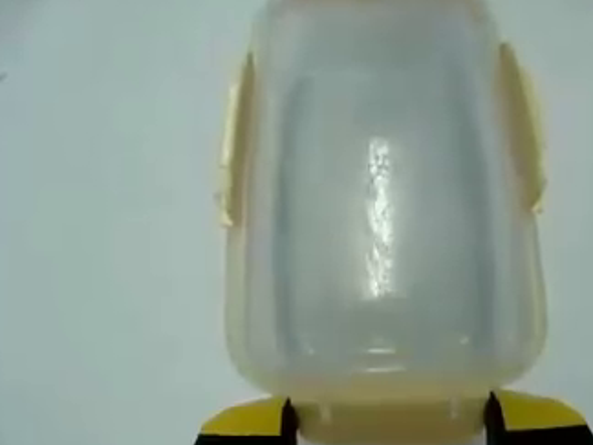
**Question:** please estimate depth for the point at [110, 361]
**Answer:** 8.3 inches.

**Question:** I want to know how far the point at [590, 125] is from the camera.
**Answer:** 7.3 inches.

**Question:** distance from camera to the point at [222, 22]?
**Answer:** 10.2 inches.

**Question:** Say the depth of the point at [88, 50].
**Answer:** 11.4 inches.

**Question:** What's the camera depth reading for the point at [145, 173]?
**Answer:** 9.3 inches.

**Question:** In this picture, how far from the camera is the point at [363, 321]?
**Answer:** 6.8 inches.

